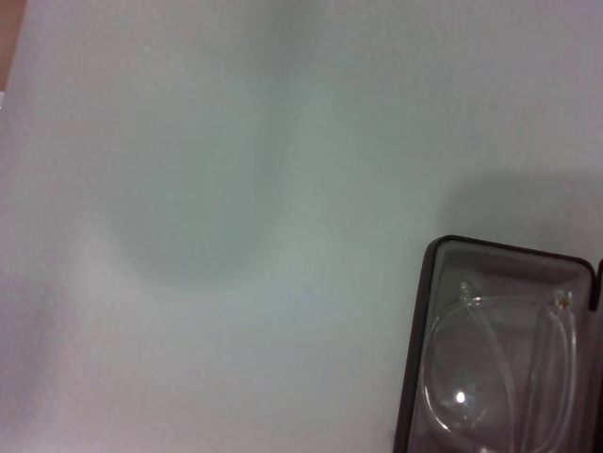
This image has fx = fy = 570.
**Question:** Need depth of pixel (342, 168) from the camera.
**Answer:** Approximately 10.2 in.

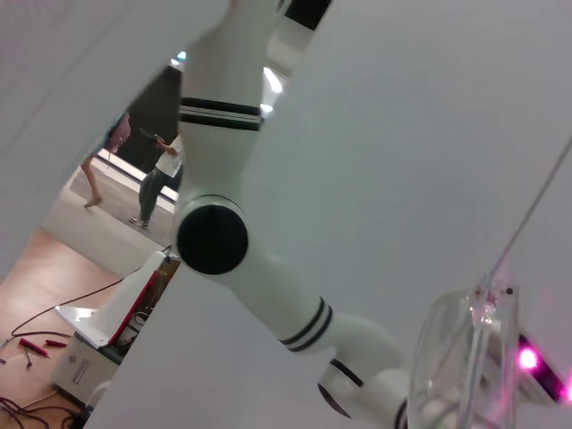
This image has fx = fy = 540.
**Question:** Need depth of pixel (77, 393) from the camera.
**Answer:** Approximately 78.1 in.

